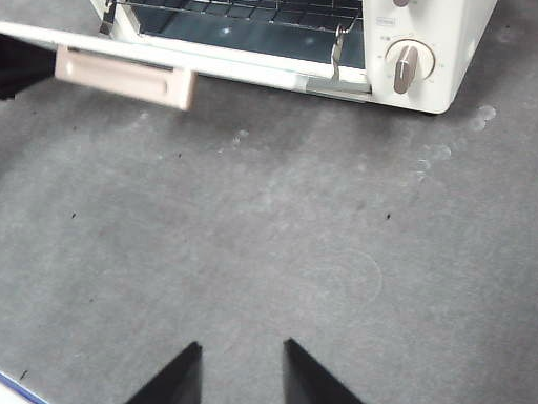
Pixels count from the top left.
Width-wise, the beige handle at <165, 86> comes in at 2.7 centimeters.
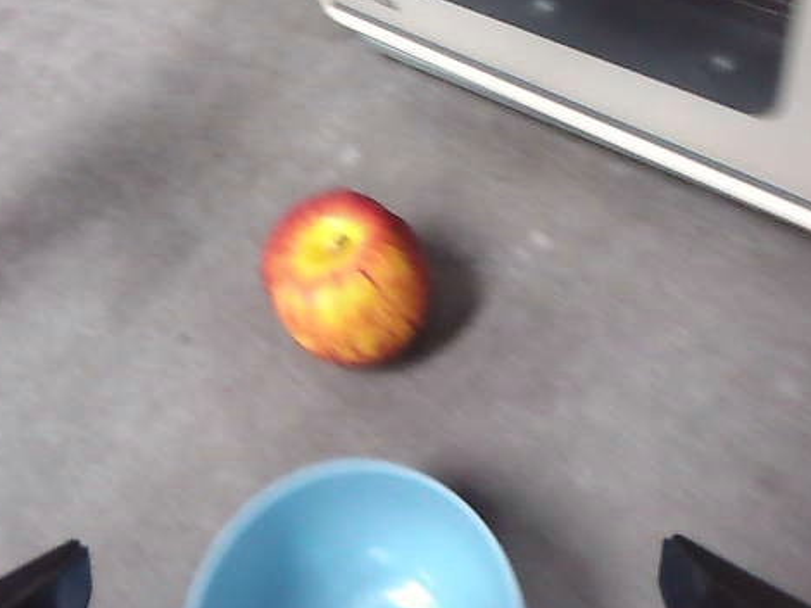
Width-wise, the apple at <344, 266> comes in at 6.8 centimeters.
